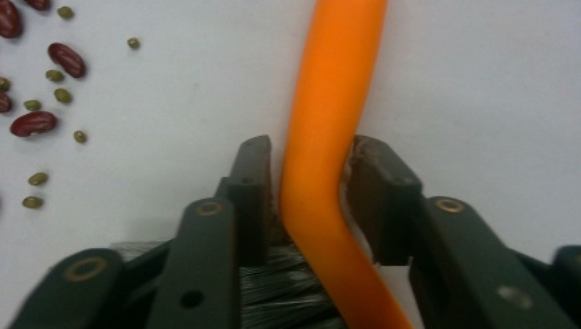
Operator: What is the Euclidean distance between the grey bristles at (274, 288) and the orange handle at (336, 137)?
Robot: ~5.1 cm.
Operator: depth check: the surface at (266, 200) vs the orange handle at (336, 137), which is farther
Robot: The orange handle at (336, 137).
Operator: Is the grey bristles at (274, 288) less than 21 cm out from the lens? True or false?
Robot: True.
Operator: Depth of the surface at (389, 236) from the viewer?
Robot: ~7.4 cm.
